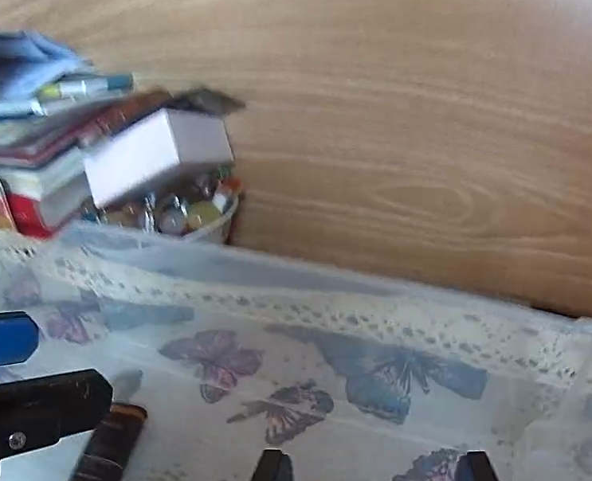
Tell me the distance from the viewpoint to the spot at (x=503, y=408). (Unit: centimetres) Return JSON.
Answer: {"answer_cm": 19.6}
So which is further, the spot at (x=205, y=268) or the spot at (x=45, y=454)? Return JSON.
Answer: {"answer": "spot at (x=205, y=268)"}
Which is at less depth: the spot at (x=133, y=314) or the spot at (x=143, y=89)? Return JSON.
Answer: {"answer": "spot at (x=133, y=314)"}
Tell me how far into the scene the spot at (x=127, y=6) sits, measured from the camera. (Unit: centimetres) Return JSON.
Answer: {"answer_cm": 29.4}
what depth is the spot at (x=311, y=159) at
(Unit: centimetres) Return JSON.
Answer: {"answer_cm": 30.3}
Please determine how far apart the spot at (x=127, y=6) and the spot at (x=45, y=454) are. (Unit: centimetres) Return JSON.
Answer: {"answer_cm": 27.2}
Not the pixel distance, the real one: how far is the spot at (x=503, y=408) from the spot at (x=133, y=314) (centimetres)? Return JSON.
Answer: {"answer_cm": 19.6}
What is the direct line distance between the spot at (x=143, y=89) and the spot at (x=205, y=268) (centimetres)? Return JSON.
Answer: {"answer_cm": 15.0}
